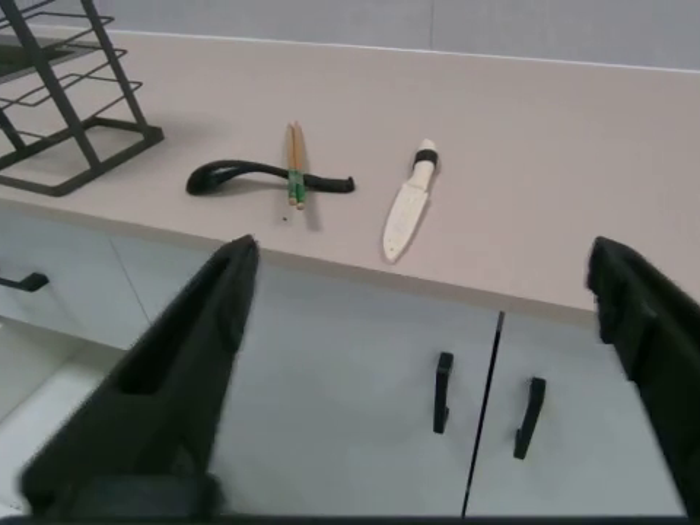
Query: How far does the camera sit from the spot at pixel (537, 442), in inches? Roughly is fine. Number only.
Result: 18
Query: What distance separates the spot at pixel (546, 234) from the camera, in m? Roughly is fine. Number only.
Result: 0.40
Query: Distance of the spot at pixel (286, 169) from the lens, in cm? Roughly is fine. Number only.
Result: 48
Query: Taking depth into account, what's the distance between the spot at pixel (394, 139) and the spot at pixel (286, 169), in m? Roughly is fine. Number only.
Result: 0.15
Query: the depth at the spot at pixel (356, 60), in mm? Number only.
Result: 827
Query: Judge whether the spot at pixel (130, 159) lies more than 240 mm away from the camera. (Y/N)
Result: Y
